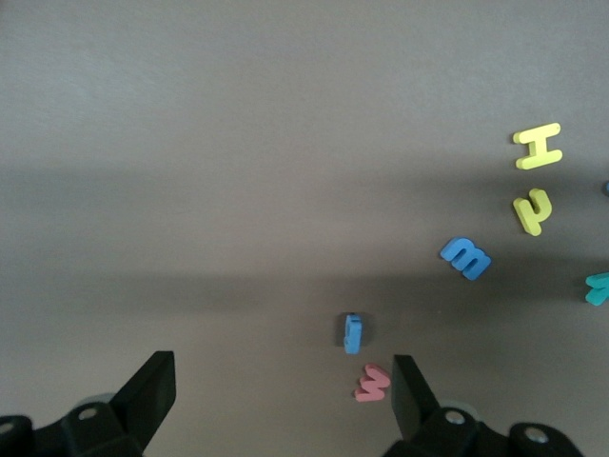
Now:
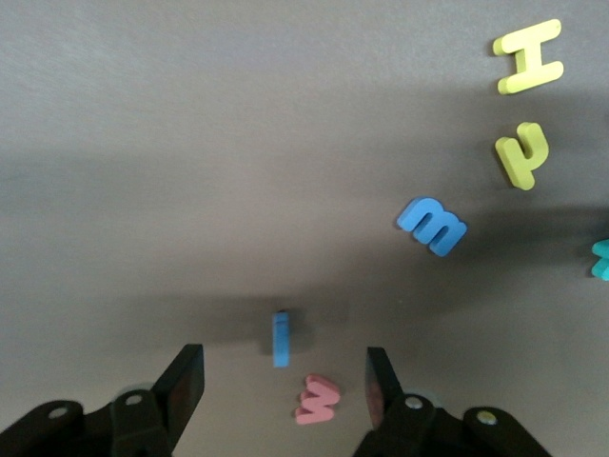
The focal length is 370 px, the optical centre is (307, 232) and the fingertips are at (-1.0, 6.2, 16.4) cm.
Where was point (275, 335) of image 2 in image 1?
[348, 329]
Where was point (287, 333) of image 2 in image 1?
[359, 328]
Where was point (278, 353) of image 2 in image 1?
[352, 342]
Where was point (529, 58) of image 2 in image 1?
[538, 147]
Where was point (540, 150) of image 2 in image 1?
[545, 209]
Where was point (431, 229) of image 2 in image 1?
[465, 260]
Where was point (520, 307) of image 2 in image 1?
[532, 322]
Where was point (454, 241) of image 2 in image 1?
[481, 269]
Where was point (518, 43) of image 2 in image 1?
[530, 137]
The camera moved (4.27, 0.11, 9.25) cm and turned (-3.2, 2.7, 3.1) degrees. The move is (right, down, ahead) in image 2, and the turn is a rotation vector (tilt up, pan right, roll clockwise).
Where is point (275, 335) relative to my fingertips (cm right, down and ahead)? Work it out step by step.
In image 1: (348, 329)
Lens distortion: small
Corrected for the turn = (348, 329) rotated by (3.2, -2.7, -3.1) degrees = (335, 305)
Disparity in x = 335 − 275 = 60 px
Pixels from centre = 335 − 307 = 28 px
Depth = (focal length × move right − pixels from centre × move ahead) ÷ disparity = (370 × 4.27 − 28 × 9.25) ÷ 60 = (1579.9 − 259) ÷ 60 = 1320.9 ÷ 60 = 22.0 cm
Right of the camera = (x − centre x) × depth ÷ focal length = (275 − 307) × 22.0 ÷ 370 = -1.9 cm
Down from the camera = (y − centre y) × depth ÷ focal length = (335 − 232) × 22.0 ÷ 370 = 6.1 cm
From the fingertips = (right, down, depth) − fingertips = (-1.9, 6.1, 22.0) − (-1.0, 6.2, 16.4) = (-0.9, -0.1, 5.6) cm
Between the fingers? no
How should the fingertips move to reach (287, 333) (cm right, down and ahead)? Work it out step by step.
In image 1: (359, 328)
Lens distortion: small
Corrected for the turn = (359, 328) rotated by (3.2, -2.7, -3.1) degrees = (345, 303)
Disparity in x = 345 − 287 = 58 px
Pixels from centre = 345 − 307 = 38 px
Depth = (focal length × move right − pixels from centre × move ahead) ÷ disparity = (370 × 4.27 − 38 × 9.25) ÷ 58 = (1579.9 − 351.5) ÷ 58 = 1228.4 ÷ 58 = 21.2 cm
Right of the camera = (x − centre x) × depth ÷ focal length = (287 − 307) × 21.2 ÷ 370 = -1.1 cm
Down from the camera = (y − centre y) × depth ÷ focal length = (333 − 232) × 21.2 ÷ 370 = 5.8 cm
From the fingertips = (right, down, depth) − fingertips = (-1.1, 5.8, 21.2) − (-1.0, 6.2, 16.4) = (-0.1, -0.4, 4.8) cm
Between the fingers? no
